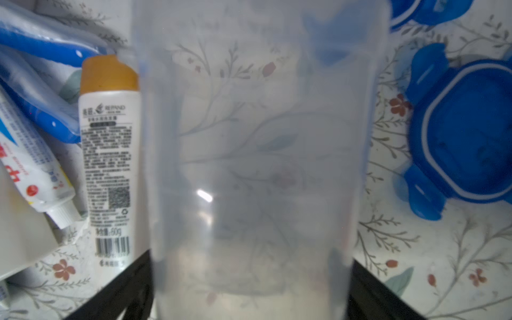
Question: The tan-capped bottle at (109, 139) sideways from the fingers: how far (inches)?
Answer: Estimate: 3.5 inches left.

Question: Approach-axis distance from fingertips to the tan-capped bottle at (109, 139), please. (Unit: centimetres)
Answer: The tan-capped bottle at (109, 139): 4.3 centimetres.

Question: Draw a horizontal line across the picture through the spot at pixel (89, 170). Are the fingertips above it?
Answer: No.

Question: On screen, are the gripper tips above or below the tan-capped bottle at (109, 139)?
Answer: In the image, the gripper tips are below the tan-capped bottle at (109, 139).

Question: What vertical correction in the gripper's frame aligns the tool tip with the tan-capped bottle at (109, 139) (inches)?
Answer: Go 1.8 inches up.

